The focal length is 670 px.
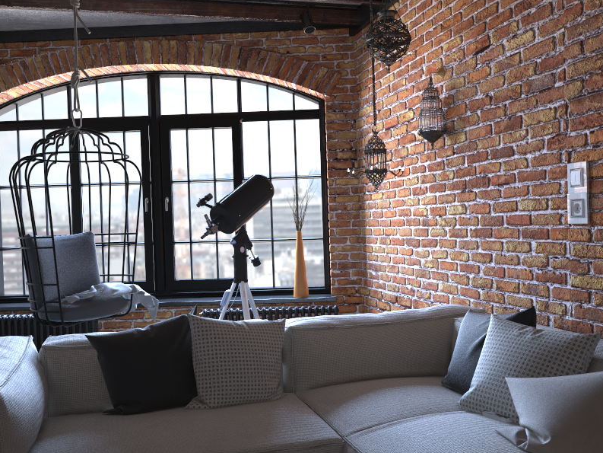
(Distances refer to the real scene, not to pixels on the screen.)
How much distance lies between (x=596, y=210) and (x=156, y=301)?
8.67 ft

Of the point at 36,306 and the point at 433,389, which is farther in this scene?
the point at 36,306

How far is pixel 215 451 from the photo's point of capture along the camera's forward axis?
224cm

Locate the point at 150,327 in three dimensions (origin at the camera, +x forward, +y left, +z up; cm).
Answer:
(278, 62, -42)

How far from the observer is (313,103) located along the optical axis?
43.2 meters

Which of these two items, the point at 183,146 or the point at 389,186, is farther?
the point at 183,146

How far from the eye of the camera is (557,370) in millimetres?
2264

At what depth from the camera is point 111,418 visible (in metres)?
2.58

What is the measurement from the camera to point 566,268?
292cm

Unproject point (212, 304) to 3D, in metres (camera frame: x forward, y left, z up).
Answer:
(5.36, 0.71, -0.62)

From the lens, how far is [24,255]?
396cm

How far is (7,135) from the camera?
4037 cm

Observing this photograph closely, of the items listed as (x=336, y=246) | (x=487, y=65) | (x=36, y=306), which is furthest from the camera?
(x=336, y=246)

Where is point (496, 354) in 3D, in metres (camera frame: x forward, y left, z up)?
(2.46, -0.71, -0.47)

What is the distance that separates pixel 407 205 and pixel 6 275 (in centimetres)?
4030

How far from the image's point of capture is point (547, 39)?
9.85 ft

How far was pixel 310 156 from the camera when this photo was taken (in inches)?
1703

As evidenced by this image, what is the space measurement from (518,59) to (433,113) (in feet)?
2.37

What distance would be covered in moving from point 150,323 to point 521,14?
3.65m

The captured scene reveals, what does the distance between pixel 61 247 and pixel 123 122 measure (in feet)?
6.07

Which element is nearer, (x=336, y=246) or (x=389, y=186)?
(x=389, y=186)

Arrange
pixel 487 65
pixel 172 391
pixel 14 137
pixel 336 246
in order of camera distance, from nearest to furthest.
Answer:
pixel 172 391 < pixel 487 65 < pixel 336 246 < pixel 14 137

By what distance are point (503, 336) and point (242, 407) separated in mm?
1035
